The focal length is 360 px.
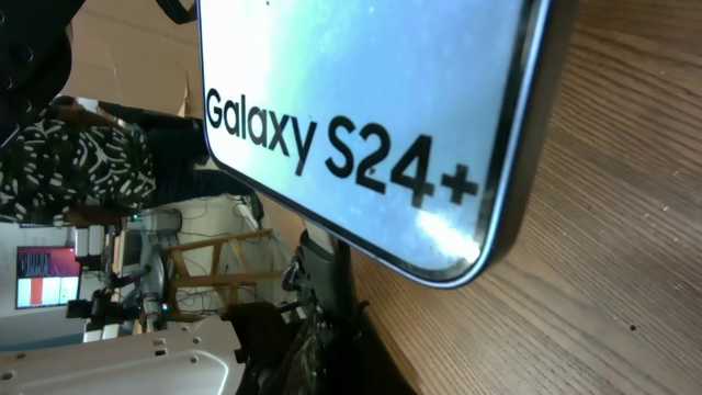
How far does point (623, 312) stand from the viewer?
0.240 metres

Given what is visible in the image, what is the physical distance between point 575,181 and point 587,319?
10.2cm

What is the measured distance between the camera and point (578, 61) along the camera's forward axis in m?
0.265

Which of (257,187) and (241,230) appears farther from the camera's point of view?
(241,230)

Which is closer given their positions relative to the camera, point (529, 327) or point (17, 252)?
point (529, 327)

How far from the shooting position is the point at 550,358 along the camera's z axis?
27.5 cm

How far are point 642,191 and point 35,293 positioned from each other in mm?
3719

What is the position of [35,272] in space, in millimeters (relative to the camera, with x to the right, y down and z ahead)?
(-2353, 577, 2654)

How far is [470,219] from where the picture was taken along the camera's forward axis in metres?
0.039

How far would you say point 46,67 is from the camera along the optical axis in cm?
14.3

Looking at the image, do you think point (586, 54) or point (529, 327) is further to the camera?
point (529, 327)

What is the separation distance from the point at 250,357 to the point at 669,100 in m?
0.376

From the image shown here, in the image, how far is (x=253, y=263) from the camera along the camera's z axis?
8.264 ft

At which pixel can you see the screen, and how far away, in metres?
[362, 99], 0.048 metres

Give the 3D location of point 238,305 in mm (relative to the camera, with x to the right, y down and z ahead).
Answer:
(-114, 114, 371)

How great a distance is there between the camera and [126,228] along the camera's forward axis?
225.3 centimetres

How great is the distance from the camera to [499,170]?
0.118 feet

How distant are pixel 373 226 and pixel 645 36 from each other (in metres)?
0.291
